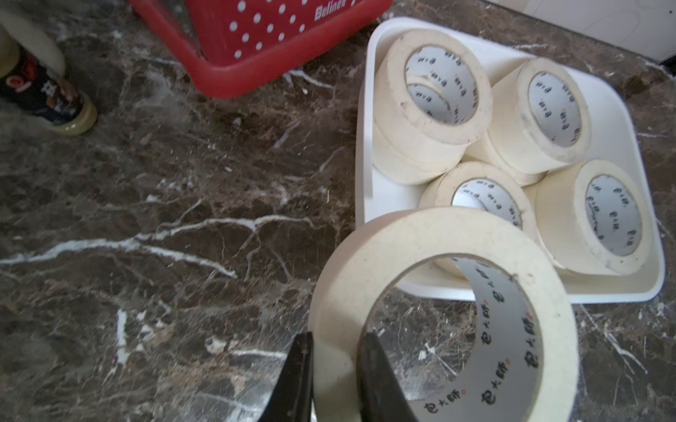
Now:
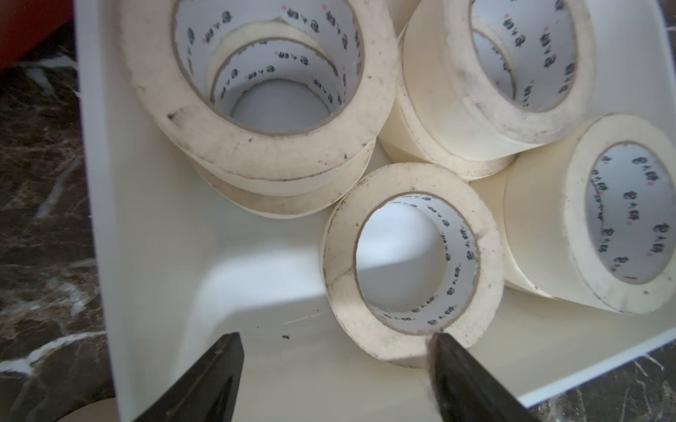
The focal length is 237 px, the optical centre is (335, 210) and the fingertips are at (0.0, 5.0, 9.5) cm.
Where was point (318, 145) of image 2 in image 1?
[458, 132]
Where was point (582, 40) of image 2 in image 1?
[583, 118]
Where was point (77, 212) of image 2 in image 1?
[292, 150]
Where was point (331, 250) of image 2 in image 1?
[439, 197]
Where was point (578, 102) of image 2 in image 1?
[581, 147]
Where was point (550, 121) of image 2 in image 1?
[566, 152]
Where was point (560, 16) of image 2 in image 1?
[572, 104]
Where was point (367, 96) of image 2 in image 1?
[479, 117]
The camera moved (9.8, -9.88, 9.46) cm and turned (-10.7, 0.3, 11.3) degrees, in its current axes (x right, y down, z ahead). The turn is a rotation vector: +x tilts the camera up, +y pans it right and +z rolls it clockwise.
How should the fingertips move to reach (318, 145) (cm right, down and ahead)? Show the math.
Match in image 1: (458, 132)
Lens distortion: small
Corrected for the turn = (458, 132) rotated by (10.7, -0.3, -11.3) degrees = (444, 54)
Shift in x = 444 - 318 = 126 px
Pixels from centre = 444 - 335 = 109 px
Depth = (focal length · move right - pixels from centre · move ahead) / shift = (237 · 9.8 - 109 · 9.46) / 126 = (2322.6 - 1031.14) / 126 = 1291.46 / 126 = 10.2 cm
Right of the camera ≈ -0.7 cm
Down from the camera ≈ -2.6 cm
Offset = (right, down, depth) - fingertips = (-0.7, -2.6, 10.2) - (0.0, 5.0, 9.5) = (-0.7, -7.6, 0.7) cm
Between the fingers? no
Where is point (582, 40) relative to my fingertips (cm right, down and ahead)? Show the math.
Match in image 1: (583, 118)
Lens distortion: small
Corrected for the turn = (583, 118) rotated by (10.7, -0.3, -11.3) degrees = (580, 9)
Shift in y = 9 - 40 = -31 px
Pixels from centre = 9 - 210 = -201 px
Depth = (focal length · move down - pixels from centre · move ahead) / shift = (237 · (-9.88) - (-201) · 9.46) / (-31) = (-2341.56 - (-1901.46)) / (-31) = -440.1 / (-31) = 14.2 cm
Right of the camera ≈ 14.9 cm
Down from the camera ≈ -9.6 cm
Offset = (right, down, depth) - fingertips = (14.9, -9.6, 14.2) - (0.0, 5.0, 9.5) = (14.9, -14.6, 4.7) cm
Between the fingers? no
